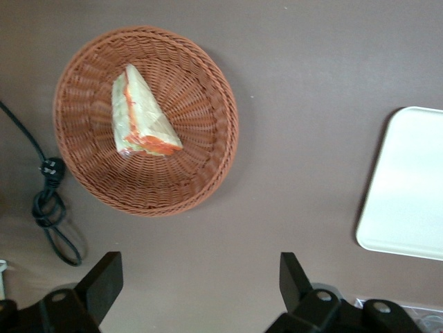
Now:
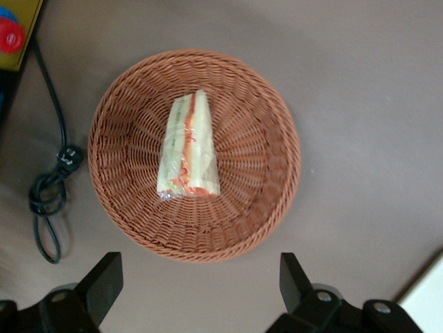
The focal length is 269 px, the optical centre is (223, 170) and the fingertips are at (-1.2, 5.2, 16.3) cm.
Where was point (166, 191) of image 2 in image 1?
[125, 149]
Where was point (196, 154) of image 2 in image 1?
[138, 112]
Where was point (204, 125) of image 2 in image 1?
[140, 89]
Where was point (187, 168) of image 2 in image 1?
[134, 125]
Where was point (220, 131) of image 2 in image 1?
[161, 93]
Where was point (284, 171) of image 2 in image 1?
[222, 102]
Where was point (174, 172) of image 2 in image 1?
[126, 131]
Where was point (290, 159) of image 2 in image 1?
[221, 89]
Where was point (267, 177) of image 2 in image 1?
[215, 116]
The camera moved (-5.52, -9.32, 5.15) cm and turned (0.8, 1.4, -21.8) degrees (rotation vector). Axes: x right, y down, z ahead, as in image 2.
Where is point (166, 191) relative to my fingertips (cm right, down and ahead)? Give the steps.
In image 1: (125, 149)
Lens distortion: small
Without the rotation = (125, 149) rotated by (-0.8, -1.4, 21.8) degrees = (132, 116)
Disparity in y = 116 - 191 = -75 px
Pixels from centre = 116 - 170 = -54 px
Depth = (focal length * move down - pixels from centre * move ahead) / disparity = (269 * (-9.32) - (-54) * 5.15) / (-75) = (-2507.08 - (-278.1)) / (-75) = -2228.98 / (-75) = 29.7 cm
Right of the camera = (x - centre x) * depth / focal length = (166 - 223) * 29.7 / 269 = -6.3 cm
Down from the camera = (y - centre y) * depth / focal length = (191 - 170) * 29.7 / 269 = 2.3 cm
Offset = (right, down, depth) - fingertips = (-6.3, 2.3, 29.7) - (-1.2, 5.2, 16.3) = (-5.1, -2.9, 13.4) cm
Between the fingers? no
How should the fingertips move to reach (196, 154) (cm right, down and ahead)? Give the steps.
In image 1: (138, 112)
Lens distortion: small
Without the rotation = (138, 112) rotated by (-0.8, -1.4, 21.8) degrees = (158, 87)
Disparity in y = 87 - 154 = -67 px
Pixels from centre = 87 - 170 = -83 px
Depth = (focal length * move down - pixels from centre * move ahead) / disparity = (269 * (-9.32) - (-83) * 5.15) / (-67) = (-2507.08 - (-427.45)) / (-67) = -2079.63 / (-67) = 31.0 cm
Right of the camera = (x - centre x) * depth / focal length = (196 - 223) * 31.0 / 269 = -3.1 cm
Down from the camera = (y - centre y) * depth / focal length = (154 - 170) * 31.0 / 269 = -1.8 cm
Offset = (right, down, depth) - fingertips = (-3.1, -1.8, 31.0) - (-1.2, 5.2, 16.3) = (-1.9, -7.0, 14.7) cm
Between the fingers? no
